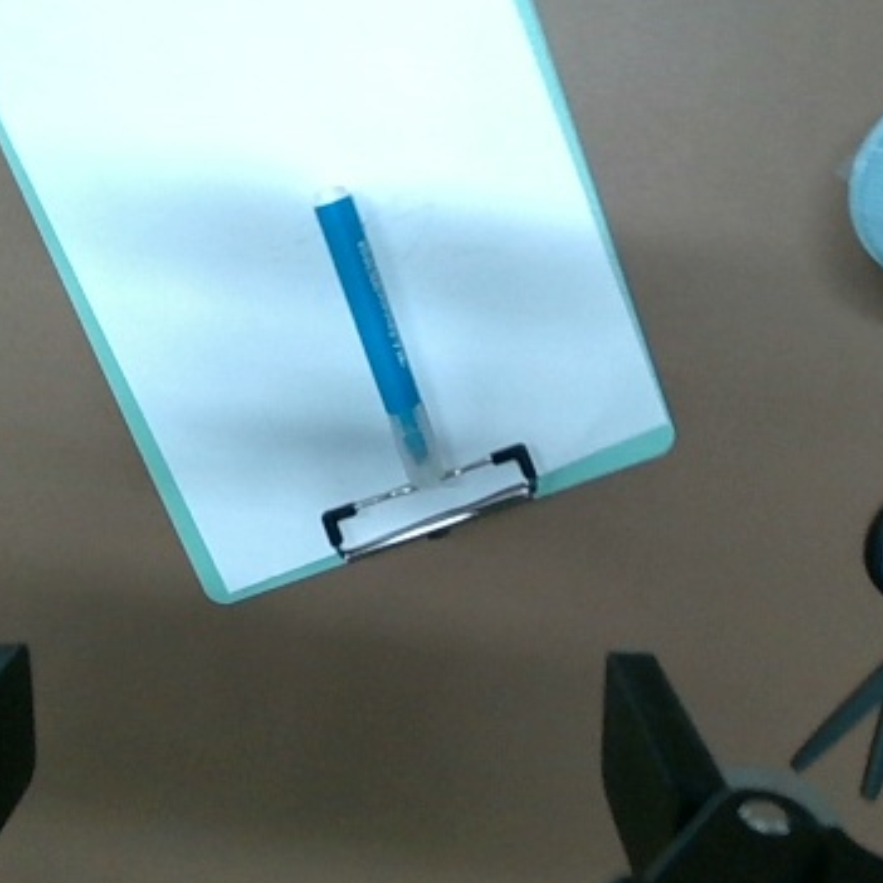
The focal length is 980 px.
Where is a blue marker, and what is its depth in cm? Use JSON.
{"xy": [338, 210], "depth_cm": 39.2}
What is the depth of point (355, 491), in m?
0.430
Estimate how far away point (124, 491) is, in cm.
43.5
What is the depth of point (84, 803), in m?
0.472
